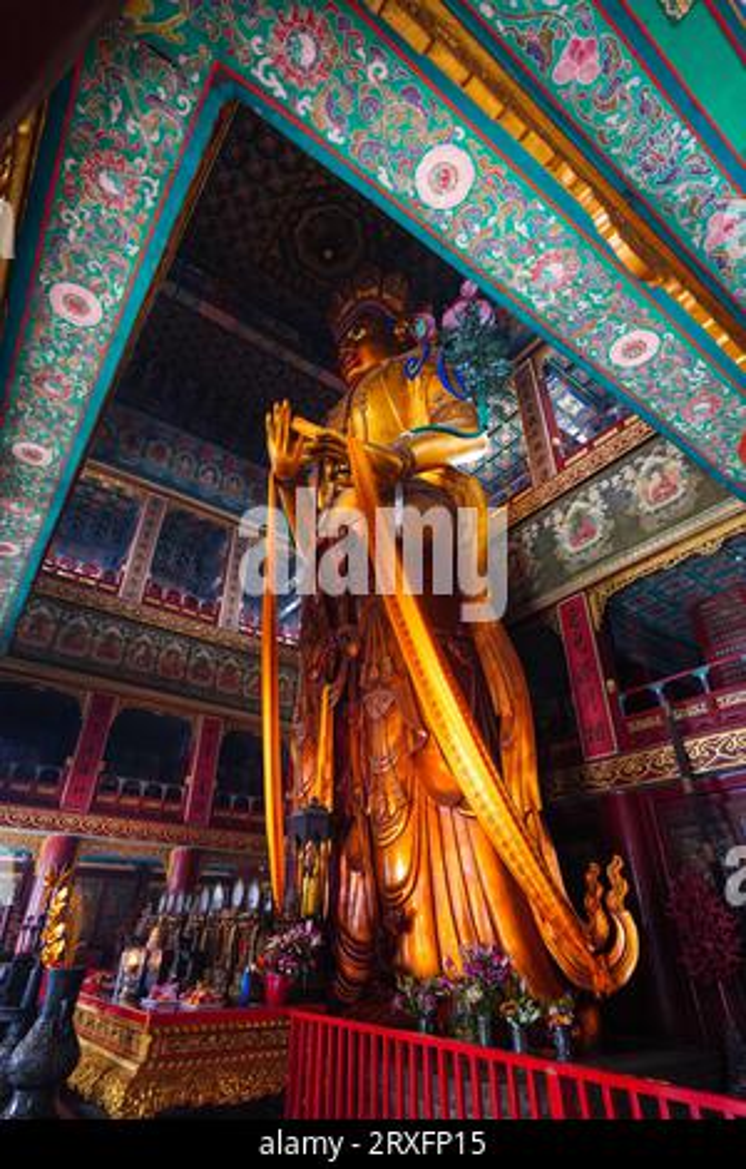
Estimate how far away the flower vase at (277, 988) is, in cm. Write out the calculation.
Opposite edges: (273, 970), (273, 1007)
Real size ≈ 21.4 cm
Size in pixels = 1007 - 970 = 37 px
Focal length ≈ 580 px
Depth = focal length * real size / size in pixels = 580 * 21.4 / 37 = 335.5 cm
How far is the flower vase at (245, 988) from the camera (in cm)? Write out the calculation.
Opposite edges: (246, 966), (244, 1005)
Real size ≈ 22.8 cm
Size in pixels = sqrt((246 - 244)^2 + (1005 - 966)^2) = 39 px
Depth = focal length * real size / size in pixels = 580 * 22.8 / 39 = 339.1 cm
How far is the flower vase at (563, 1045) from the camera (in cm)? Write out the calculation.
Opposite edges: (560, 1023), (563, 1062)
Real size ≈ 18.2 cm
Size in pixels = sqrt((563 - 560)^2 + (1062 - 1023)^2) = 39 px
Depth = focal length * real size / size in pixels = 580 * 18.2 / 39 = 270.7 cm
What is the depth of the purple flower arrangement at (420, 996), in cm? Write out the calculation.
Opposite edges: (395, 996), (439, 996)
Real size ≈ 25.1 cm
Size in pixels = 439 - 395 = 44 px
Depth = focal length * real size / size in pixels = 580 * 25.1 / 44 = 330.9 cm
